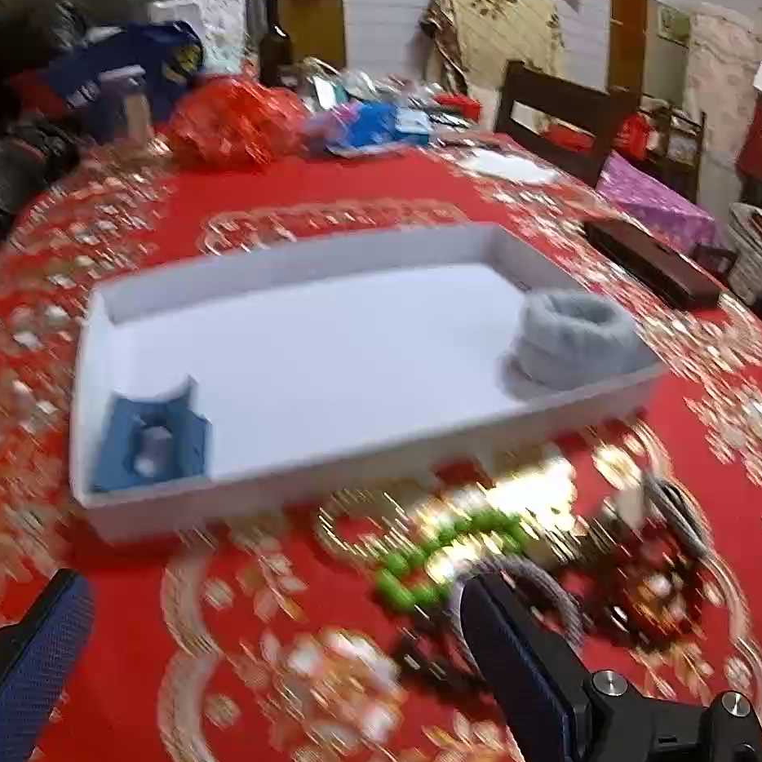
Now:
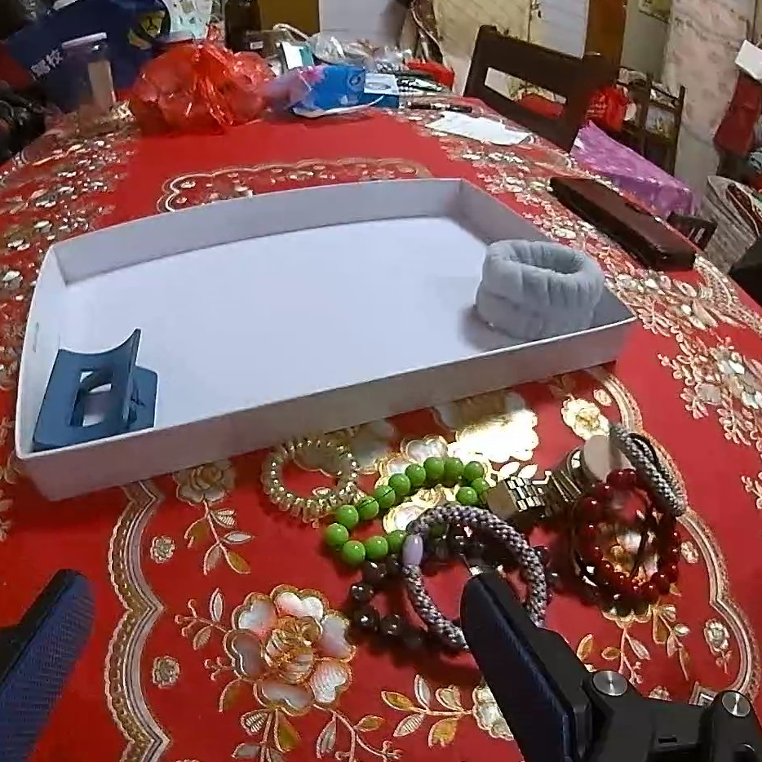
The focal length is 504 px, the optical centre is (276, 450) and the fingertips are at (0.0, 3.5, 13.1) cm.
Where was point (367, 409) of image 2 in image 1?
[411, 458]
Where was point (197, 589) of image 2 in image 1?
[252, 633]
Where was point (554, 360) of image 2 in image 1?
[588, 409]
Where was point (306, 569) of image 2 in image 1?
[357, 615]
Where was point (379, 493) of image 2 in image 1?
[426, 543]
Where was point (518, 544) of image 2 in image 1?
[554, 590]
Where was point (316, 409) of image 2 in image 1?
[364, 459]
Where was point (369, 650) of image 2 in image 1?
[415, 691]
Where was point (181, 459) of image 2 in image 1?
[235, 506]
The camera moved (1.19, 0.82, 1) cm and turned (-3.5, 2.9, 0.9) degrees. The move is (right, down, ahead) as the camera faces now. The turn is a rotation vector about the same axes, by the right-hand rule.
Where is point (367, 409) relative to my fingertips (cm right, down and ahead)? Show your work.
Match in image 1: (411, 458)
Lens distortion: too large to triangulate
Depth by eye ~ 22.6 cm
Right of the camera = (x - centre x) * depth / focal length = (367 - 276) * 22.6 / 504 = 4.1 cm
Down from the camera = (y - centre y) * depth / focal length = (409 - 450) * 22.6 / 504 = -1.8 cm
Offset = (right, down, depth) - fingertips = (4.1, -1.8, 22.6) - (0.0, 3.5, 13.1) = (4.1, -5.3, 9.5) cm
If I closed now, would that point be between the fingertips? no
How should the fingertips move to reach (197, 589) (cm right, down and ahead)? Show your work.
Match in image 1: (252, 633)
Lens distortion: small
Without the rotation = (252, 633) rotated by (3.5, -2.9, -0.9) degrees = (230, 600)
Disparity in x = 230 - 197 = 33 px
Pixels from centre = 230 - 276 = -46 px
Depth = (focal length * move right - pixels from centre * move ahead) / disparity = (504 * 1.19 - (-46) * 1) / 33 = (599.76 - (-46)) / 33 = 645.76 / 33 = 19.6 cm
Right of the camera ~ -3.2 cm
Down from the camera ~ 5.6 cm
Offset = (right, down, depth) - fingertips = (-3.2, 5.6, 19.6) - (0.0, 3.5, 13.1) = (-3.2, 2.1, 6.5) cm
If I closed now, would that point be between the fingertips? no
